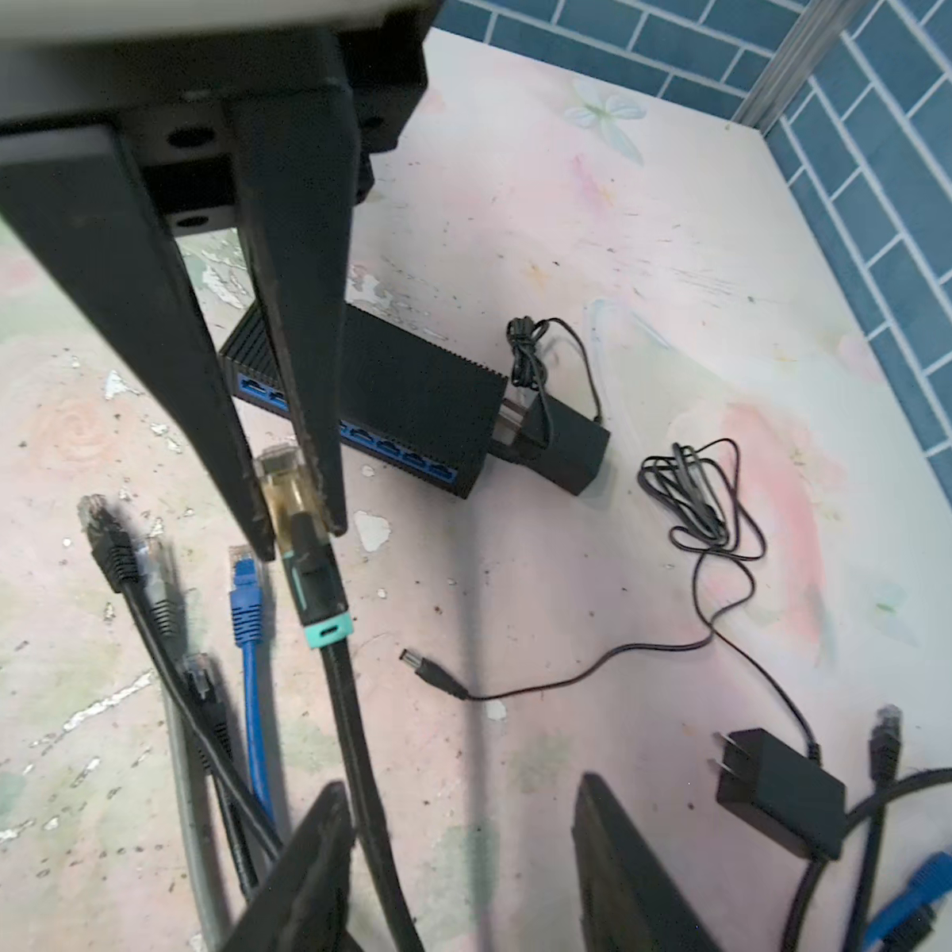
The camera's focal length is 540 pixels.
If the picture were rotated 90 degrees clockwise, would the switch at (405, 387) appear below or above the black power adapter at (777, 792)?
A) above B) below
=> A)
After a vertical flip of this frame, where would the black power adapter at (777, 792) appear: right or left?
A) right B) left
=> A)
